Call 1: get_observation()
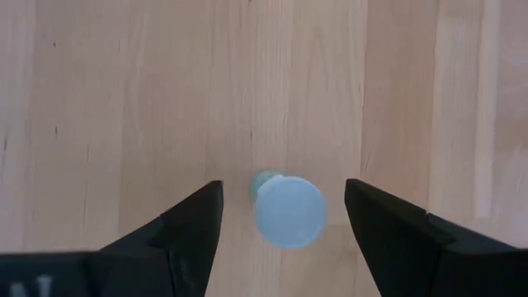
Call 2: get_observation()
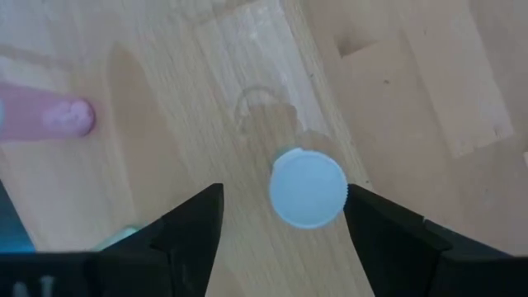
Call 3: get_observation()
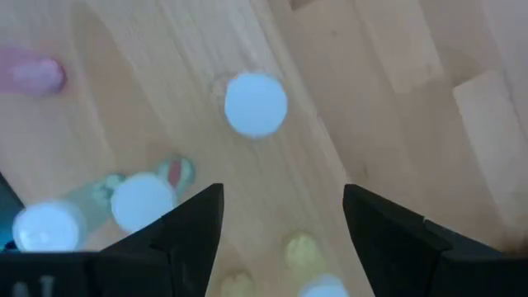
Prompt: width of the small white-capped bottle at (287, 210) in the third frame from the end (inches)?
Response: 1.0 inches

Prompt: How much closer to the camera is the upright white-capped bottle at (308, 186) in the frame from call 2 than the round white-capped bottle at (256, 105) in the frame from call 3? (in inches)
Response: 0.8 inches

